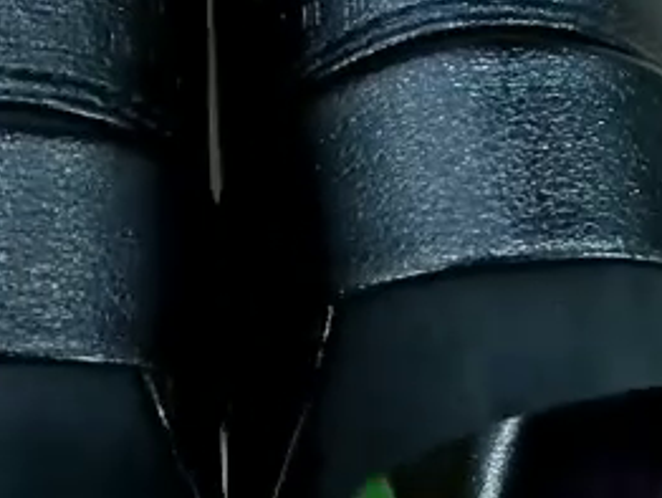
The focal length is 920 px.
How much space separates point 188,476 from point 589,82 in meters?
0.064

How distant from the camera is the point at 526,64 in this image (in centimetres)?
10.1

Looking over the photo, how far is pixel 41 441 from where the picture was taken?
8.8cm

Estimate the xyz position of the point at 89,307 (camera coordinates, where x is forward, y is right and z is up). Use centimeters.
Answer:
(9.2, -2.5, -0.6)

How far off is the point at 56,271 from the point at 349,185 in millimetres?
33

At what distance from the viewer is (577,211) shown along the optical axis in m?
0.099

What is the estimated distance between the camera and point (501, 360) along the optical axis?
0.318 ft

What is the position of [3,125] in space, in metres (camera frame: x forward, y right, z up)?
(0.091, -0.034, 0.013)

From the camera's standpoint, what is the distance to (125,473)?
0.093m

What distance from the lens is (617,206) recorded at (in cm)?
10.0

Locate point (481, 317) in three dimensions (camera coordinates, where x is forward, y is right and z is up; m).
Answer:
(0.097, 0.016, -0.007)

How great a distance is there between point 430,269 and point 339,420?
0.019 m

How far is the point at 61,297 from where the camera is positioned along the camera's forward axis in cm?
9.1

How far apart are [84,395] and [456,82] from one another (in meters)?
0.052

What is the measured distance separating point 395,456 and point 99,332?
0.034 m

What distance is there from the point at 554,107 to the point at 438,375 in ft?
0.106

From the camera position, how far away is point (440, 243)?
0.098 m

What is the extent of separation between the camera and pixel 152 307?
0.321 ft
